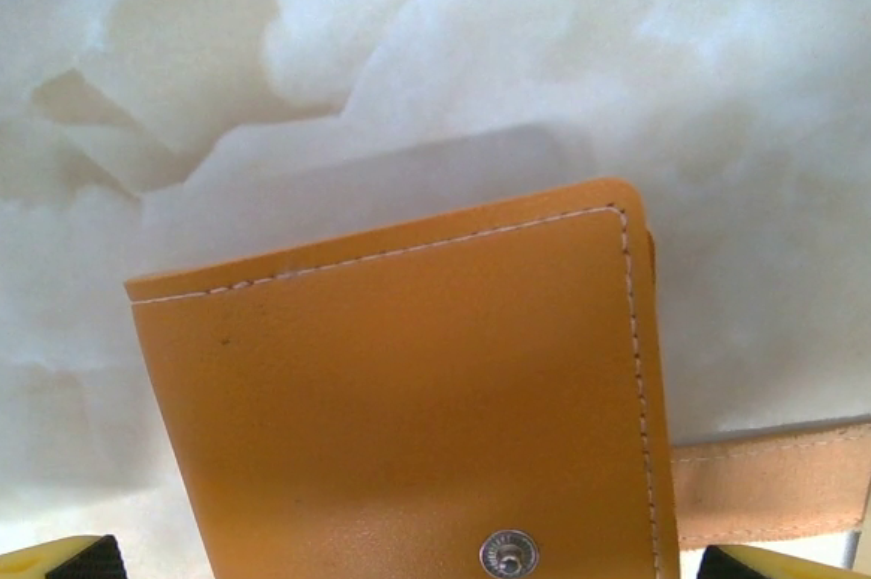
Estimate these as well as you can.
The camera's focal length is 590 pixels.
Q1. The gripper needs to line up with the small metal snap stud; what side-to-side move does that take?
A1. Right 1.5 cm.

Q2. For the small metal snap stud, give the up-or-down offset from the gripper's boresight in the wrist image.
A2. Up 0.5 cm.

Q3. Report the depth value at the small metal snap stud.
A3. 9.0 cm.

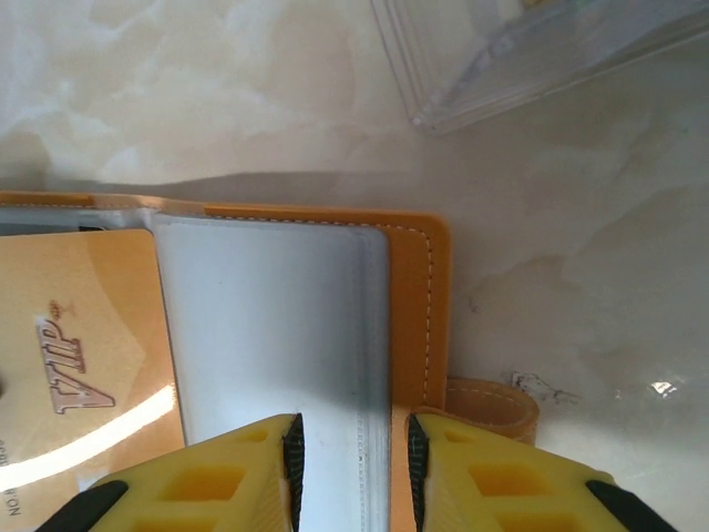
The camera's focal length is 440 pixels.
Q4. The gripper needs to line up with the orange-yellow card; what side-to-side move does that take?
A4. Left 7.7 cm.

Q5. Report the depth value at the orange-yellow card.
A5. 12.4 cm.

